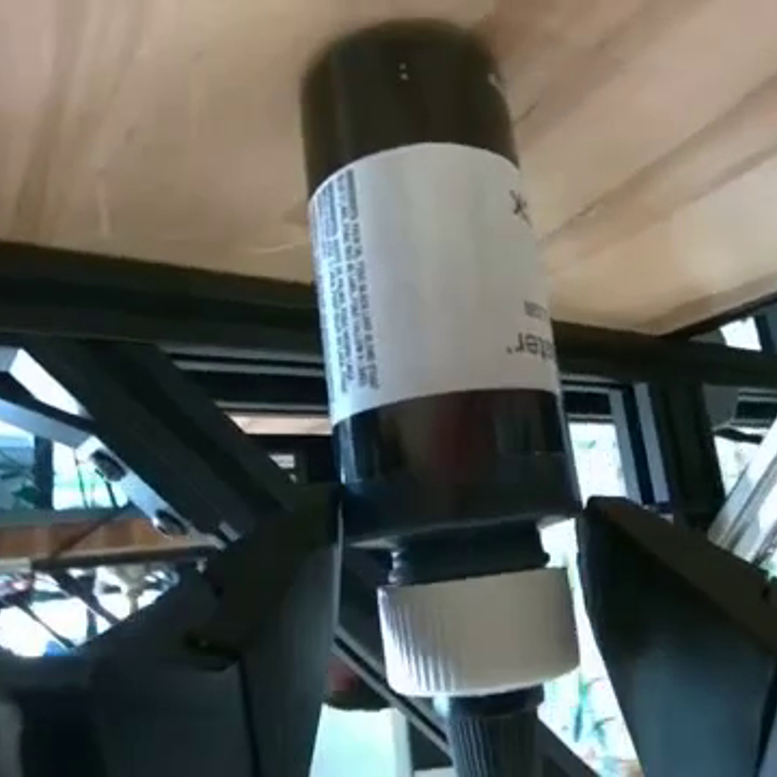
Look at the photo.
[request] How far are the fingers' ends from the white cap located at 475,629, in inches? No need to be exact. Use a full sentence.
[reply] The Euclidean distance from the gripper fingertips to the white cap located at 475,629 is 1 inch.
